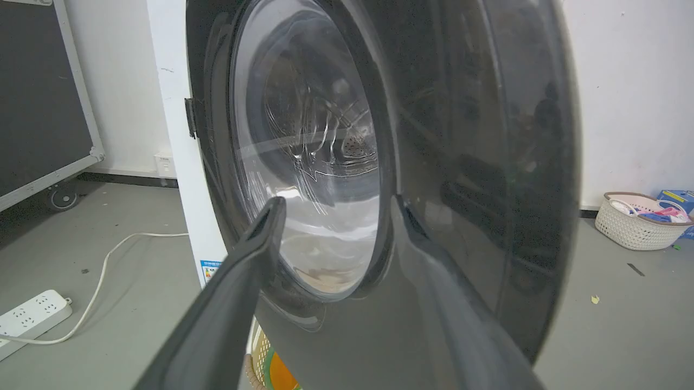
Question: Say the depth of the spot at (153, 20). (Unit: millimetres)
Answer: 374 millimetres

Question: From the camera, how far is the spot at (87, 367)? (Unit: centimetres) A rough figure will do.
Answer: 50 centimetres

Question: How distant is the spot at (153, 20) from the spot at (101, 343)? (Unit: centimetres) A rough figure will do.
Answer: 66 centimetres

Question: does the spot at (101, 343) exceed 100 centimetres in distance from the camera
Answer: nope

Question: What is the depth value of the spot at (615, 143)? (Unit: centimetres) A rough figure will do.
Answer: 100 centimetres

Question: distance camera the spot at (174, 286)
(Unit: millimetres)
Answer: 696 millimetres

